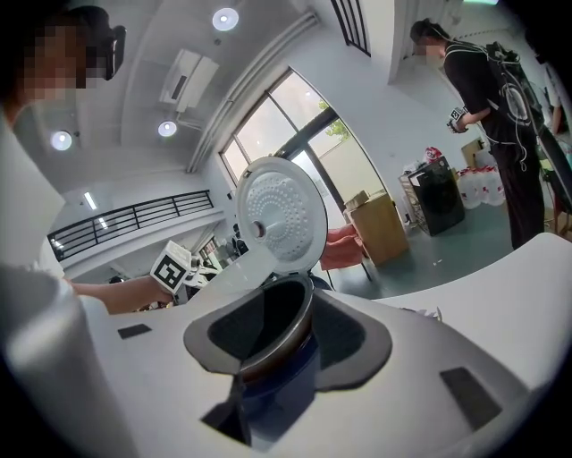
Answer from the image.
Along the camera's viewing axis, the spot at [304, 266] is 27.9 cm out.
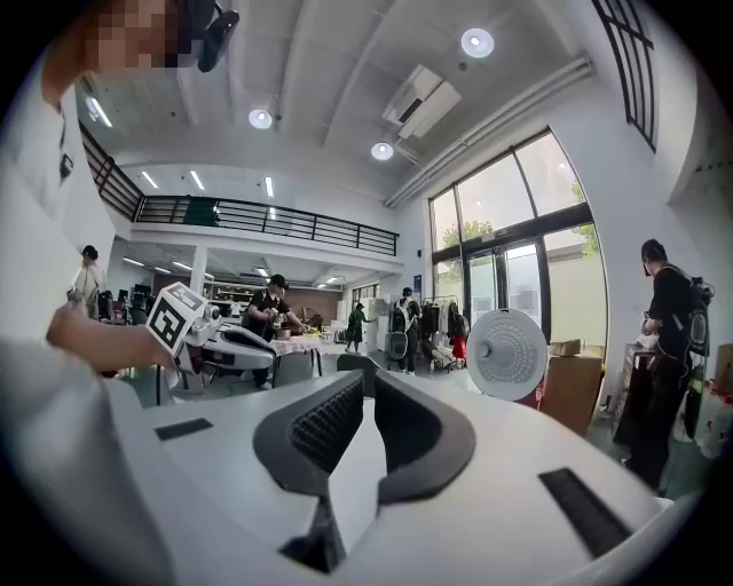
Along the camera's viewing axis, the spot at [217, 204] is 324.5 cm out.
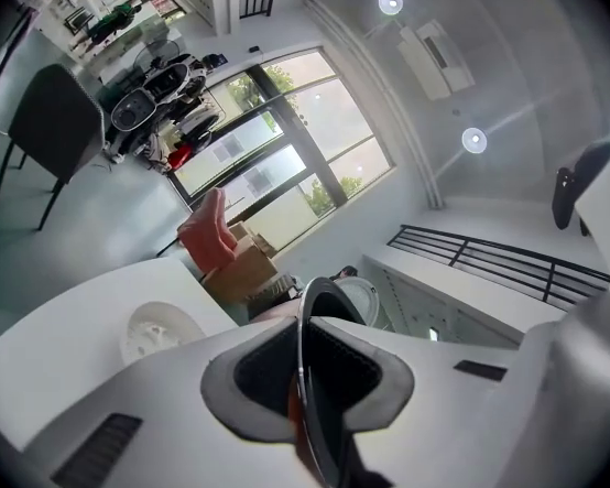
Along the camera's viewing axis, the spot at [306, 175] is 313.8 cm out.
